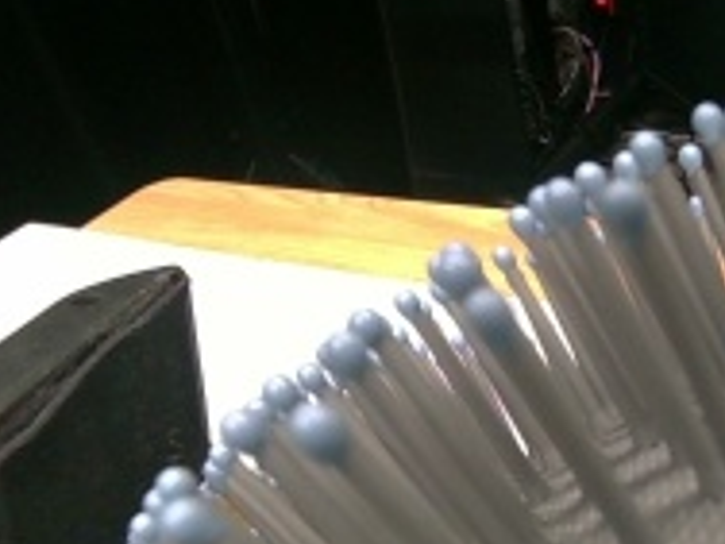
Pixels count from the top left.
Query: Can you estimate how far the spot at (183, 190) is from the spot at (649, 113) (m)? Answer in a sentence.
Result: The 3D distance between the spot at (649, 113) and the spot at (183, 190) comes to 1.50 metres.
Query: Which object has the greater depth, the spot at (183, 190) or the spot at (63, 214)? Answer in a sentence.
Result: Out of the spot at (183, 190) and the spot at (63, 214), the one further from the camera is the spot at (63, 214).
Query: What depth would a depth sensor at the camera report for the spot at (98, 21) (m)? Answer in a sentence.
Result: The camera sees the spot at (98, 21) at a depth of 1.40 metres.
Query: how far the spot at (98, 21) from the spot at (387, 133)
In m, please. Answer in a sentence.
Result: The actual distance between the spot at (98, 21) and the spot at (387, 133) is close to 0.47 metres.
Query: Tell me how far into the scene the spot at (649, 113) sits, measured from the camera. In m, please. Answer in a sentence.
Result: Relative to the camera, the spot at (649, 113) sits at a depth of 1.84 metres.
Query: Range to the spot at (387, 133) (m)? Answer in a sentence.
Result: The depth of the spot at (387, 133) is 1.45 metres.
